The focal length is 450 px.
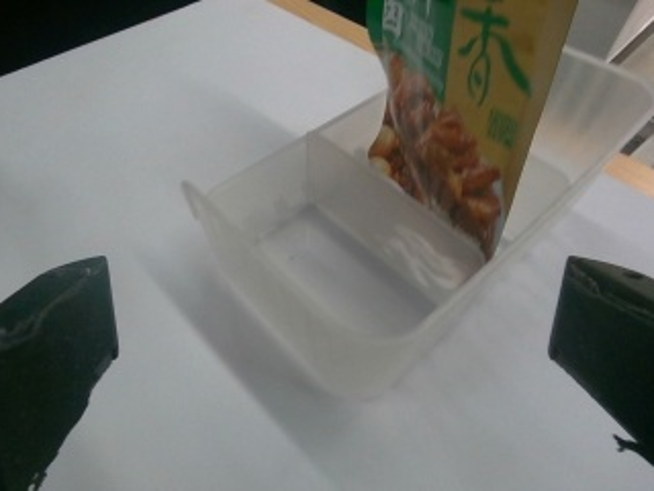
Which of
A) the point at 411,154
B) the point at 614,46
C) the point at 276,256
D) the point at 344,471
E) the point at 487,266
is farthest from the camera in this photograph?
the point at 614,46

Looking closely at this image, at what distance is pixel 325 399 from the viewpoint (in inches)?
9.11

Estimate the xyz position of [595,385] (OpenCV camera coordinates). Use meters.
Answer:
(0.047, 0.025, 0.082)

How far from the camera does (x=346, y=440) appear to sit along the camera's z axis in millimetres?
220

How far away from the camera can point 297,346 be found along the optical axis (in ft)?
0.781

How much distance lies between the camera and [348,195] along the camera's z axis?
0.277 m

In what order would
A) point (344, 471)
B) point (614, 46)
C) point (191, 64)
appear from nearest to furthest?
point (344, 471) → point (191, 64) → point (614, 46)

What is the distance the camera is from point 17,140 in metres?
0.350

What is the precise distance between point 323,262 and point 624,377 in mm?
215

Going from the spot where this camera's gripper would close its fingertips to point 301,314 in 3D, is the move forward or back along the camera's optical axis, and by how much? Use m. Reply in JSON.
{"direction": "forward", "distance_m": 0.074}

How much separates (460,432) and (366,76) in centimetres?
31.8

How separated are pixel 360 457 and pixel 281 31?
0.416 m

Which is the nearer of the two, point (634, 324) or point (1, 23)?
point (634, 324)

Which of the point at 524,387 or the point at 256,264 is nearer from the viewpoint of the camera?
the point at 256,264

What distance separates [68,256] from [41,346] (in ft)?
0.837

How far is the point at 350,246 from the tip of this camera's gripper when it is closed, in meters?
0.181

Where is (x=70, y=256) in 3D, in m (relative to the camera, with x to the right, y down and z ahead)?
(-0.170, 0.007, 0.282)

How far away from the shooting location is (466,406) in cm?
23.2

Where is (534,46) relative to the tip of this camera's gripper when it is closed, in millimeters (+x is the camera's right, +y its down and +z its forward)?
(69, -74, 42)

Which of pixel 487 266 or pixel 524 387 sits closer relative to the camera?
pixel 487 266

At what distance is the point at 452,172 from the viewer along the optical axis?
0.724 feet

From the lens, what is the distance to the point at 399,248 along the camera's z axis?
0.279 metres

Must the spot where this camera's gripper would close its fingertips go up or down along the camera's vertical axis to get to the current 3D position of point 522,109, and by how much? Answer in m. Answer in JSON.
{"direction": "up", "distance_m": 0.057}

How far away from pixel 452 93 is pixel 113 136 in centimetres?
28.1

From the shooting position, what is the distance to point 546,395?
0.780 feet

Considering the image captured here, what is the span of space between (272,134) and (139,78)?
15.4cm

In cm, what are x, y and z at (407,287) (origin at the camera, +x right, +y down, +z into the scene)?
(4.8, 2.5, 27.5)
